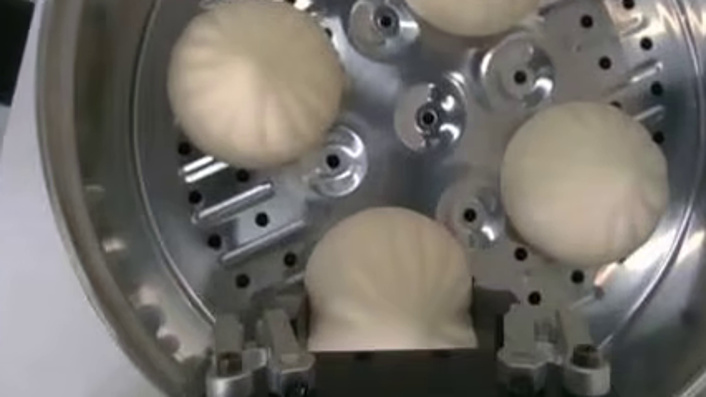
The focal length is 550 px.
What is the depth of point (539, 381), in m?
0.155
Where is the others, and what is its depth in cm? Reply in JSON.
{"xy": [256, 81], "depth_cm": 21.8}
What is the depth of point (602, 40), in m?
0.270
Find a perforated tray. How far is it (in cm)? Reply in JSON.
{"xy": [425, 119], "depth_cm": 26.6}
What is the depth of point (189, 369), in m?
0.212
